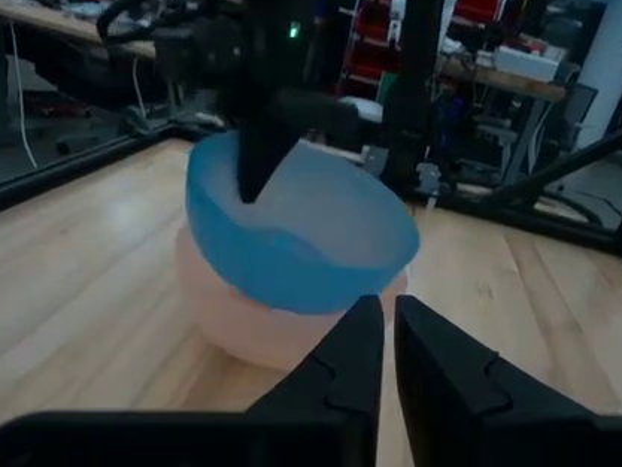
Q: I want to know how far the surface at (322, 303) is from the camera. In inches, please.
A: Approximately 11.9 in.
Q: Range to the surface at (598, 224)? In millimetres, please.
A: 810 mm.
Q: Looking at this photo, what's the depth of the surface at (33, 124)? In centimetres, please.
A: Depth: 351.2 cm.
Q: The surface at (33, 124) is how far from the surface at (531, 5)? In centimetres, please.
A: The distance is about 446.0 cm.
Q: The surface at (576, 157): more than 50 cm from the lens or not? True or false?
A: true
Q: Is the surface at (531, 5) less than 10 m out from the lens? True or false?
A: true
